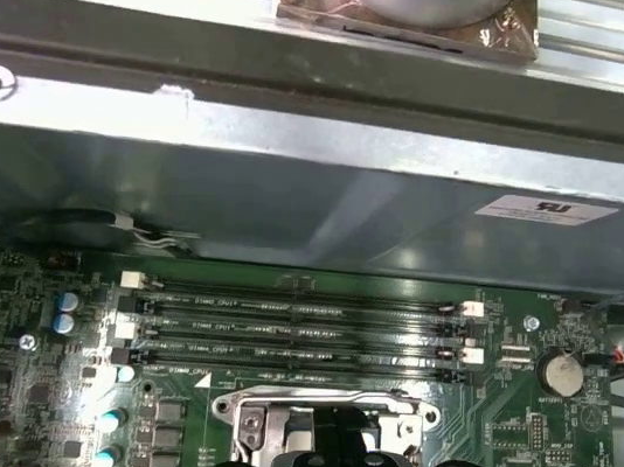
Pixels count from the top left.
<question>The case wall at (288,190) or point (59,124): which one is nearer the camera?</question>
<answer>point (59,124)</answer>
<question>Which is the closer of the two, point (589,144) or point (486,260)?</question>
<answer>point (589,144)</answer>
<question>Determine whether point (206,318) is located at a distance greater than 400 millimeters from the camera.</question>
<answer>no</answer>
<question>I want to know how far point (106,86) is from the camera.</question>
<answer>63 millimeters</answer>
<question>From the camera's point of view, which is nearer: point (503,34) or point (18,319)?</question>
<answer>point (18,319)</answer>
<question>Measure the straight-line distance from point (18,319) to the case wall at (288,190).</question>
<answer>144 millimeters</answer>
